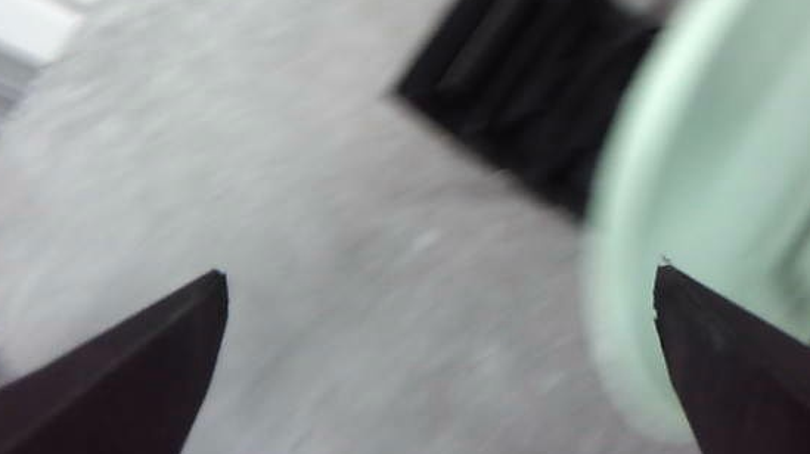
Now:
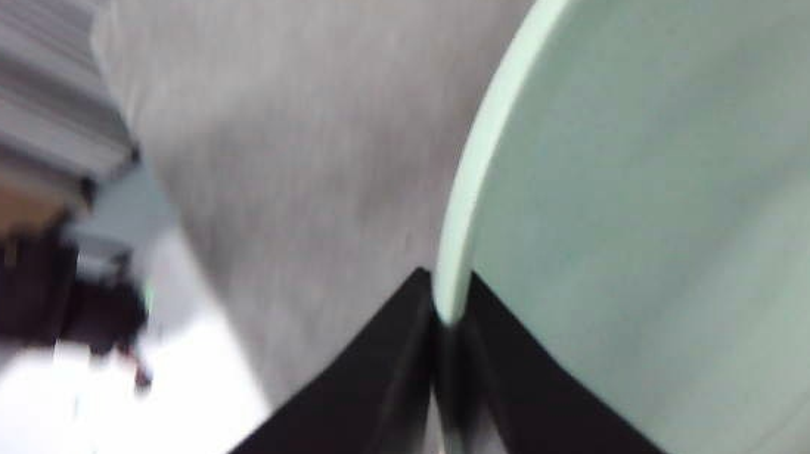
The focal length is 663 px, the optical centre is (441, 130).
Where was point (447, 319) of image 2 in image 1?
moved
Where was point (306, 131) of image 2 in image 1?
hidden
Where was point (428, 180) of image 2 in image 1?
[316, 345]
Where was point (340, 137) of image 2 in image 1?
hidden
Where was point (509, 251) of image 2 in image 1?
moved
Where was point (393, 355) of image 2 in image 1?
on the gripper
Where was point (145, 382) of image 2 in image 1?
out of view
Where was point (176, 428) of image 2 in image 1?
out of view
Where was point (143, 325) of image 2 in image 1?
out of view
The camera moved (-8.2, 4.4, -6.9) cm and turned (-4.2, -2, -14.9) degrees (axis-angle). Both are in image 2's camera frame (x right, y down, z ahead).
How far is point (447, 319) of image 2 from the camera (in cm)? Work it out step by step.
Match in image 1: it moved, so can't triangulate
Depth: about 10.2 cm
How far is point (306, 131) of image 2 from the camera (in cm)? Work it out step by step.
Match in image 1: hidden, so can't triangulate
Depth: about 56.3 cm
